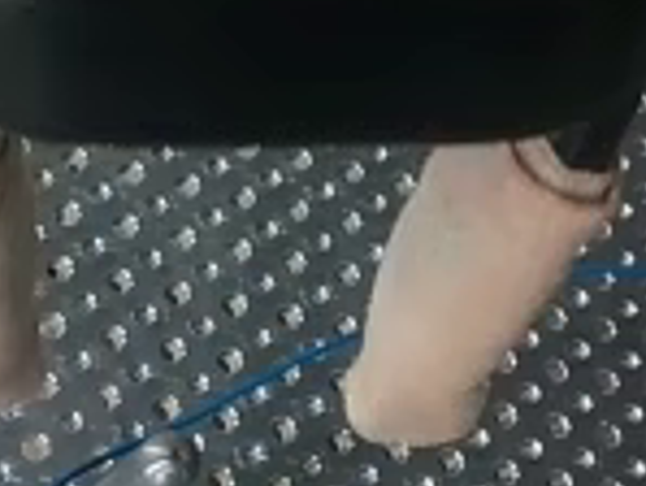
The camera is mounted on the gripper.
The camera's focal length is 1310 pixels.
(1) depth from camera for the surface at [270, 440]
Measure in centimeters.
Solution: The camera is 42.5 centimeters from the surface at [270, 440].
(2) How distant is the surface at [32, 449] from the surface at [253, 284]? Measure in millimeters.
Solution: ~96 millimeters
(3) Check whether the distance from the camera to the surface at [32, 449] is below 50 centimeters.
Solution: Yes
